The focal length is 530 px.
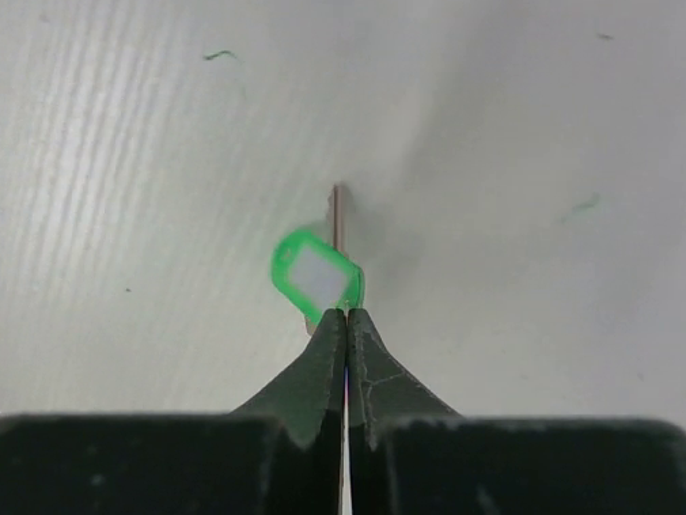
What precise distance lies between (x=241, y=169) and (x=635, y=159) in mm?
140

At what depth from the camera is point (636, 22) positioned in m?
0.171

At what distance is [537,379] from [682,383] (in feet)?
0.218

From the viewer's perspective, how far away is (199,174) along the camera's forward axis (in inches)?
7.03

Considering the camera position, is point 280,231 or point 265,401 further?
point 280,231

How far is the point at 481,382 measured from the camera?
0.708 feet

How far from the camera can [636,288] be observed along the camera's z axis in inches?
8.11

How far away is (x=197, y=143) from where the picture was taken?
0.175 metres

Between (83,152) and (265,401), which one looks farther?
(83,152)

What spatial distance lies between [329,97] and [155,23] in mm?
57

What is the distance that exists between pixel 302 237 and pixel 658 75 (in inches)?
5.27

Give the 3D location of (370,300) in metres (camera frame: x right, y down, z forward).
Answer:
(0.010, 0.016, 0.199)

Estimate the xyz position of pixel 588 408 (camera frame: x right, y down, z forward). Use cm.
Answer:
(10.6, 6.5, 22.5)

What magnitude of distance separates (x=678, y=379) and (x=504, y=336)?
0.084 metres

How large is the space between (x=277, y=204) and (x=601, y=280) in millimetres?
128

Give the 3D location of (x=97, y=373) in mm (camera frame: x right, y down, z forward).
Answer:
(-93, 44, 202)

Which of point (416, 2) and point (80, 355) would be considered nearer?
point (416, 2)

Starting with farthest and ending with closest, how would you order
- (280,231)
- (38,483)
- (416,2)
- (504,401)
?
(504,401), (280,231), (416,2), (38,483)

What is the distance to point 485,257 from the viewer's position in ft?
0.645

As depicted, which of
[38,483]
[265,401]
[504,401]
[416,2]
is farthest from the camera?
[504,401]

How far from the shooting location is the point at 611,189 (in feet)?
0.626

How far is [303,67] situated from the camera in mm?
169

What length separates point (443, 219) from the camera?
0.625ft
